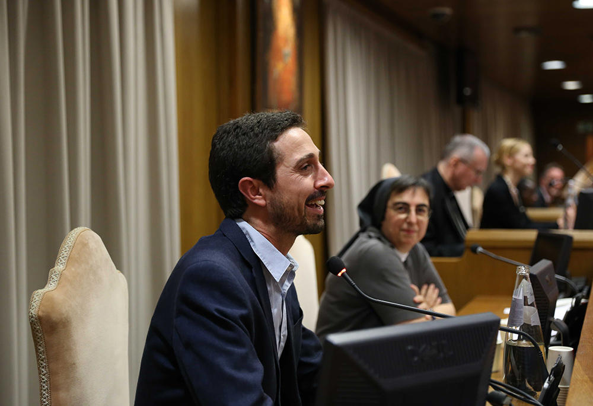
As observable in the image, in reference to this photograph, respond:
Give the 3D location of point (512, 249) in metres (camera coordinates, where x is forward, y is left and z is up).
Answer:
(3.22, -1.16, -0.25)

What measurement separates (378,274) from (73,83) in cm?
136

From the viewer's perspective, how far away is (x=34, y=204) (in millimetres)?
2152

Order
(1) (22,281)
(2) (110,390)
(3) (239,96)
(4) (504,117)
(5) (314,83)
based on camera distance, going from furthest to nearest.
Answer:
(4) (504,117) → (5) (314,83) → (3) (239,96) → (1) (22,281) → (2) (110,390)

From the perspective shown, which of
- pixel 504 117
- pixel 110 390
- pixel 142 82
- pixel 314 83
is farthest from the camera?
pixel 504 117

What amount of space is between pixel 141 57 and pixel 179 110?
468 millimetres

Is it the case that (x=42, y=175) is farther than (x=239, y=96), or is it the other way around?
(x=239, y=96)

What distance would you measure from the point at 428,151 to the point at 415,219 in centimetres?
455

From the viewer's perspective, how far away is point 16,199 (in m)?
2.00

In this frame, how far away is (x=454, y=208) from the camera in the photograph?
13.1 ft

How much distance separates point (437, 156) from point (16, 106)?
5.63m

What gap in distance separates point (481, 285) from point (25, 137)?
2341 mm

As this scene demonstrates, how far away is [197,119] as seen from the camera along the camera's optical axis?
3.28 meters

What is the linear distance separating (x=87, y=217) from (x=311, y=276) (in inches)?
35.9

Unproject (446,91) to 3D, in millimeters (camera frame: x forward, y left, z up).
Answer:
(7148, -1799, 1334)

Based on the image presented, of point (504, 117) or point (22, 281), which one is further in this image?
point (504, 117)

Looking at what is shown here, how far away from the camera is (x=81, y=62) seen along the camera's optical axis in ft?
7.51

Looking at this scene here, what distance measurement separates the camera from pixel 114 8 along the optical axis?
2494 mm

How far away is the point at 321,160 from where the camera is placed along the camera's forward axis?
178 inches

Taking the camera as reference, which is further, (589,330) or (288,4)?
(288,4)

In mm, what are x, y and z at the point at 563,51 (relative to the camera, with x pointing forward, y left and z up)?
(7055, -3155, 1786)

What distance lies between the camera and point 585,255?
3.13m

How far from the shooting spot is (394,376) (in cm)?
78
